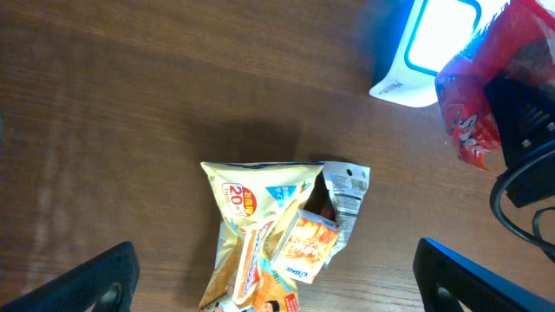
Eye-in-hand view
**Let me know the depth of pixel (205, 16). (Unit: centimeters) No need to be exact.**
34

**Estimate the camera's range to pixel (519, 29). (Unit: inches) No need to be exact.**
8

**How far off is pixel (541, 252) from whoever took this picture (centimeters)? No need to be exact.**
45

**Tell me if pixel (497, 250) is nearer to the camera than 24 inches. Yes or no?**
Yes

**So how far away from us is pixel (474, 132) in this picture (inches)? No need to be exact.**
10

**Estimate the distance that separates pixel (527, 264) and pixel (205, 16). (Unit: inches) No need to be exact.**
24

